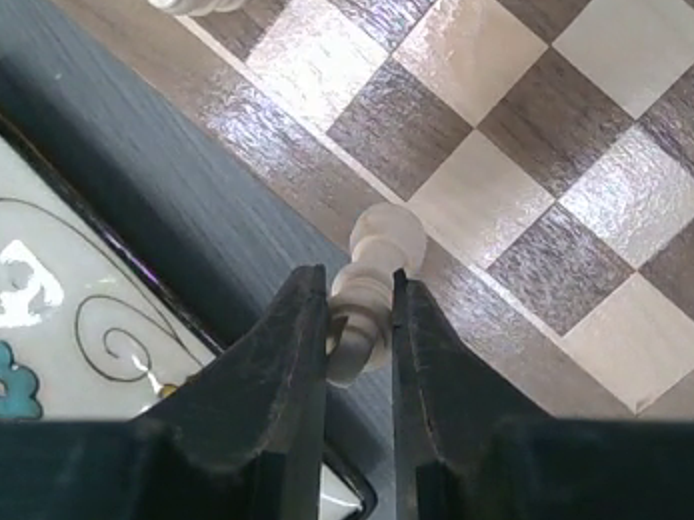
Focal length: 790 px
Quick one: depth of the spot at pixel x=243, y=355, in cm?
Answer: Somewhere near 10.2cm.
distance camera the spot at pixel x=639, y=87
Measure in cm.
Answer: The camera is 19.9cm from the spot at pixel x=639, y=87.
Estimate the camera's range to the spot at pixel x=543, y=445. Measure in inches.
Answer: Depth: 1.4in.
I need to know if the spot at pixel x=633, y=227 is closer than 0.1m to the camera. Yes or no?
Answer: No.
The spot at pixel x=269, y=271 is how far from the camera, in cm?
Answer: I'd say 27.3cm.
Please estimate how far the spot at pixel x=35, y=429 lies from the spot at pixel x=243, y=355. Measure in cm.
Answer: I get 6.7cm.
